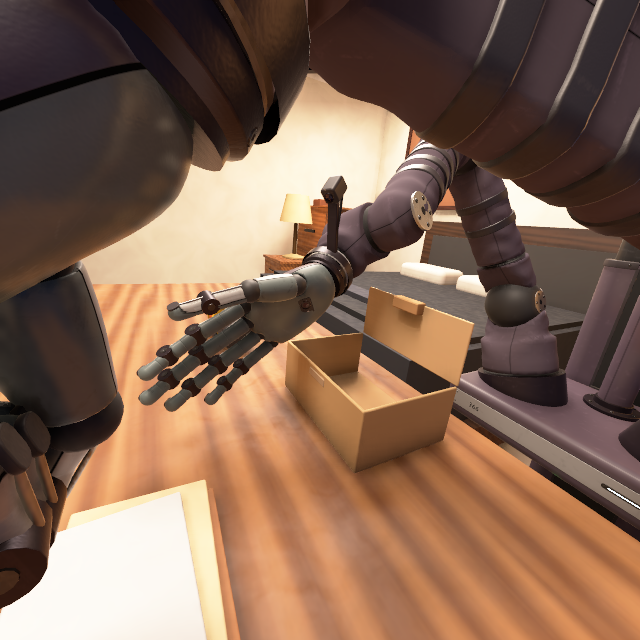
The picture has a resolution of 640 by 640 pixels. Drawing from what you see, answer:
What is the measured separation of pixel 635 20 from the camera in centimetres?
11.4

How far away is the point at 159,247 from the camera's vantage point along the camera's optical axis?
3412 mm

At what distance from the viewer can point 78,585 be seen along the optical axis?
0.17 m

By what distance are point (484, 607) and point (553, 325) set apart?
180.1cm

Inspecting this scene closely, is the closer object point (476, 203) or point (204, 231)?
point (476, 203)

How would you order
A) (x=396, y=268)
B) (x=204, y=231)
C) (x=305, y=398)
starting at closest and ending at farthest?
(x=305, y=398)
(x=204, y=231)
(x=396, y=268)

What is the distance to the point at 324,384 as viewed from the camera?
0.34 metres

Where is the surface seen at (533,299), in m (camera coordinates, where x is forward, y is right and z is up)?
(0.627, 0.442, 0.042)

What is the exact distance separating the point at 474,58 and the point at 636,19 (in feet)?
0.22

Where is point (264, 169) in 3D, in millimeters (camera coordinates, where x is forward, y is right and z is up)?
(3684, -675, 1830)

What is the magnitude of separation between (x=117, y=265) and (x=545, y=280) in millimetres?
4031

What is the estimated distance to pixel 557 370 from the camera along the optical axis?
629 mm

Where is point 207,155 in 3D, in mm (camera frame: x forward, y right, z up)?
(62, -23, 34)

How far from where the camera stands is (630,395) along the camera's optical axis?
0.58 metres

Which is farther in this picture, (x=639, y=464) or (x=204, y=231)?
(x=204, y=231)

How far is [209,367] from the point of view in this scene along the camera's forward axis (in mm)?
308

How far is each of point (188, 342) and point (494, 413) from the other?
60.5 cm

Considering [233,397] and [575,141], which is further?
[233,397]

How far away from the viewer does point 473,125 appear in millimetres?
121

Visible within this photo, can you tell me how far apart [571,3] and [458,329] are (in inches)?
10.32

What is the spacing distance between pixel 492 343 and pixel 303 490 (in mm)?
574

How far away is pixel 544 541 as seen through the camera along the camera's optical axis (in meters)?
0.25

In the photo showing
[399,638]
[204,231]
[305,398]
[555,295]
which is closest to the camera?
[399,638]
